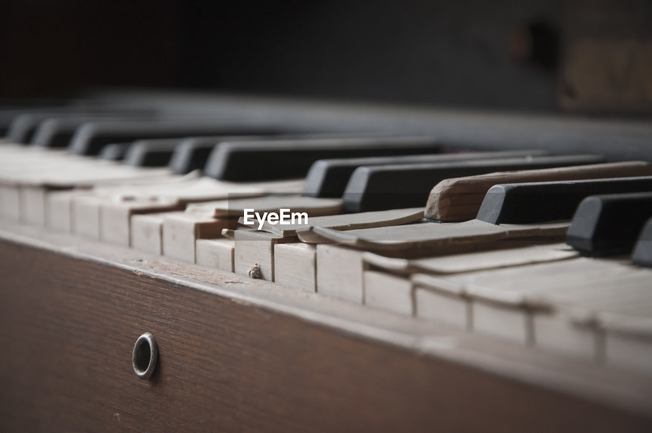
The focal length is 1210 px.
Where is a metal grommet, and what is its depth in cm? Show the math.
Location: (144, 355)
Edges: (142, 378), (147, 332)
Span in the image = √((147 - 142)² + (378 - 332)²) = 46 px
True span ≈ 1.2 cm
Distance = focal length · true span / span in the image = 1210 · 1.2 / 46 = 31.6 cm
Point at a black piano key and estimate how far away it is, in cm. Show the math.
Location: (430, 174)
Edges: (342, 196), (600, 157)
Span in the image = √((600 - 342)² + (196 - 157)²) = 261 px
True span ≈ 7.3 cm
Distance = focal length · true span / span in the image = 1210 · 7.3 / 261 = 33.8 cm
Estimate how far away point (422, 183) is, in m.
0.34
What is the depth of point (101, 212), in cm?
35.5
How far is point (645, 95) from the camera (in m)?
0.44
